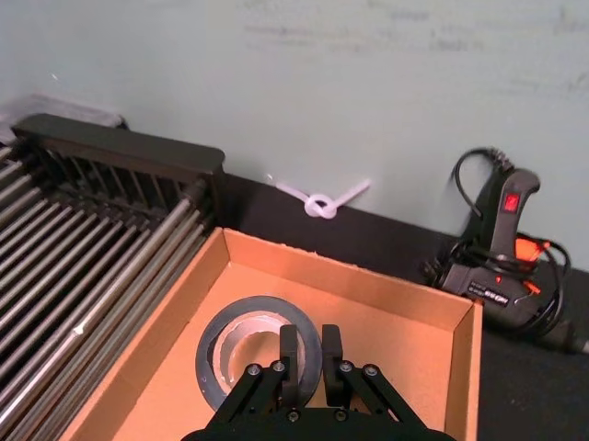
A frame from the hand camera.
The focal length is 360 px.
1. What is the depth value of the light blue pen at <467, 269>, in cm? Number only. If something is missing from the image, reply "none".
none
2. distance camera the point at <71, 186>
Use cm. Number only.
36.2
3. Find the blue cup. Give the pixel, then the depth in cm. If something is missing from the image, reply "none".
none
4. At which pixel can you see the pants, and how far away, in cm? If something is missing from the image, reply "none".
none
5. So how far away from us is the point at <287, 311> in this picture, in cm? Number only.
18.8
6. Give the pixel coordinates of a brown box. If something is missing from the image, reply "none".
<386, 312>
